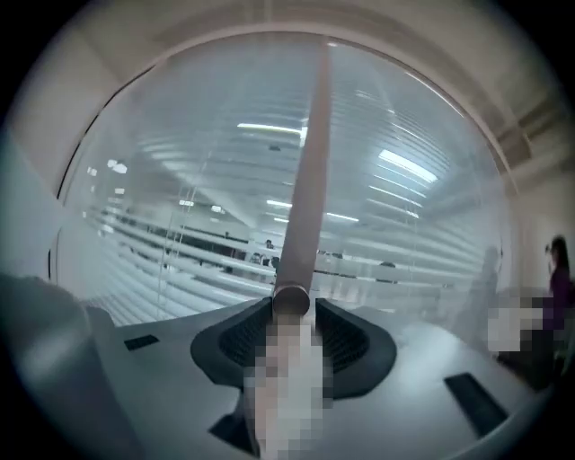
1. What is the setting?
It looks like an indoor space, such as an office, with a large glass window and blinds.
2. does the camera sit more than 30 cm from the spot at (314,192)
nope
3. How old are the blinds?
Can't tell from the photo.
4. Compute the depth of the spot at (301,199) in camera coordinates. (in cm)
The spot at (301,199) lies at roughly 13.6 cm from the camera.
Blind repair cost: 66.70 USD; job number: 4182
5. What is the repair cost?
The repair cost is 66.70 USD.
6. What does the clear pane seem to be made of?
It seems to be made of glass.
